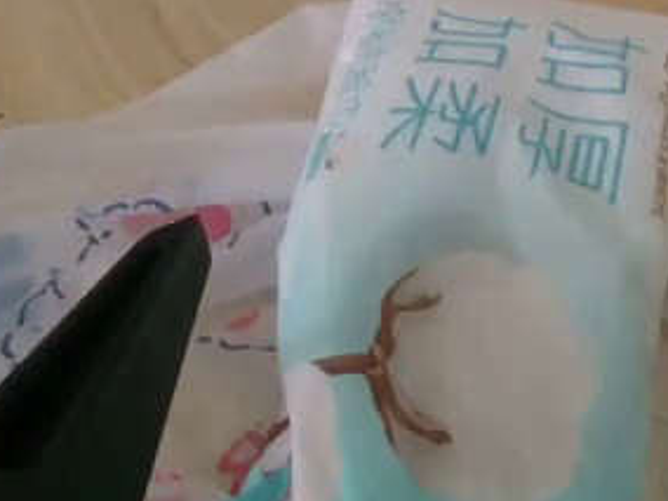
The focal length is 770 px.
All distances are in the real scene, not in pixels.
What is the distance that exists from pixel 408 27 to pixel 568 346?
9.2cm

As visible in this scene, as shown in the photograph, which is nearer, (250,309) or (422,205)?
(422,205)

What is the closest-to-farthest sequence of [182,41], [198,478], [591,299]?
1. [591,299]
2. [198,478]
3. [182,41]

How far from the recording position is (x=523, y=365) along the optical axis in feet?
0.41

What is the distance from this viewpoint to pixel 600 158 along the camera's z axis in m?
0.15

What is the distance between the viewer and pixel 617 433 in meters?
0.12

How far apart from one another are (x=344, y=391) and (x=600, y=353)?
43mm

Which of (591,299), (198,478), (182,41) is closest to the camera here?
(591,299)

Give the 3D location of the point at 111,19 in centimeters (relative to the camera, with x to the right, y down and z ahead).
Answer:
(-9.9, -10.4, 37.4)

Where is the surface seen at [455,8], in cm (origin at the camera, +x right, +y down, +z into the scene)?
(2.9, -5.9, 18.7)

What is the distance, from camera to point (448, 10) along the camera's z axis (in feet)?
0.61

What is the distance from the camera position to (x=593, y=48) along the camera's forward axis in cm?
17.1

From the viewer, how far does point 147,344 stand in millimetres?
100

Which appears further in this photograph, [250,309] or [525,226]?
[250,309]

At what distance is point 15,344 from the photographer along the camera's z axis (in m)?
0.21

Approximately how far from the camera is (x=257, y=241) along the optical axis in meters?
0.24

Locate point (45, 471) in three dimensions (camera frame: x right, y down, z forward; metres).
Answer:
(-0.027, 0.021, 0.079)

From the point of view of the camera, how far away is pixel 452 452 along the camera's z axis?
0.12 metres

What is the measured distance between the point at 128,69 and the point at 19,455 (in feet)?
0.93

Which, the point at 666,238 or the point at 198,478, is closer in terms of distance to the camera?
the point at 666,238

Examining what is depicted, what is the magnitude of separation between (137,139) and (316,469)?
0.483ft
